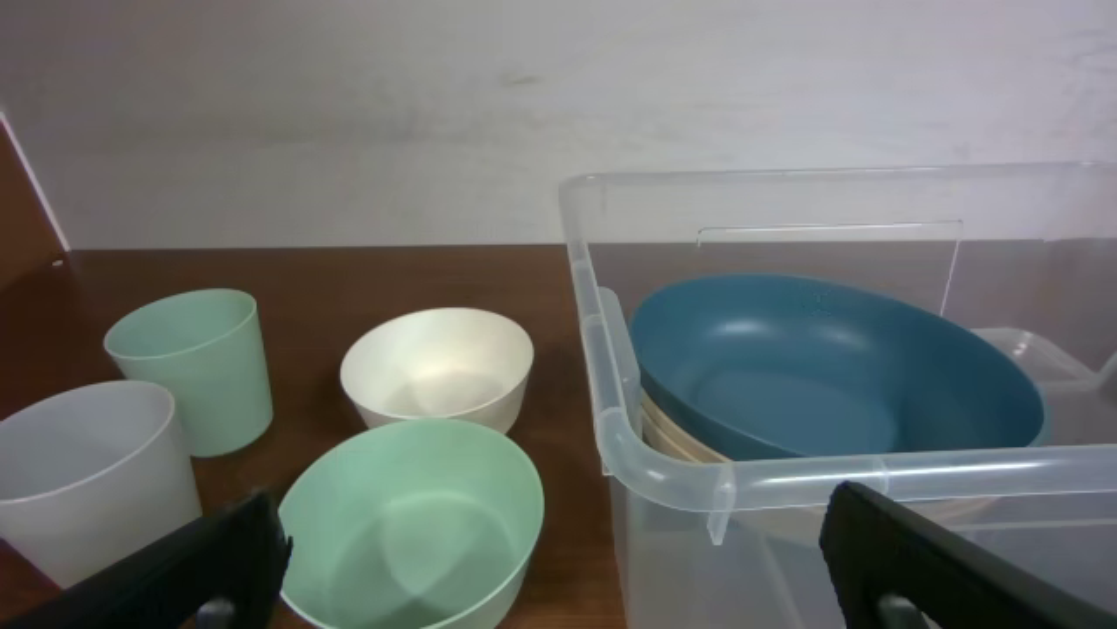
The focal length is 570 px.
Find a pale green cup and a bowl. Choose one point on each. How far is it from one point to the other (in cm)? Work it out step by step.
Pale green cup: at (219, 376), depth ≈ 31.7 cm
Bowl: at (440, 366), depth ≈ 40.3 cm
Offset in the image plane ≈ 10.7 cm
Depth offset = 40.3 − 31.7 = 8.6 cm
Total distance = √(offset in the image plane² + depth offset²) = √(10.7² + 8.6²) = 13.7 cm
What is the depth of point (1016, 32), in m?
0.525
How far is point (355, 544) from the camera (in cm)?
28.6
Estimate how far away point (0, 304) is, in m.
0.534
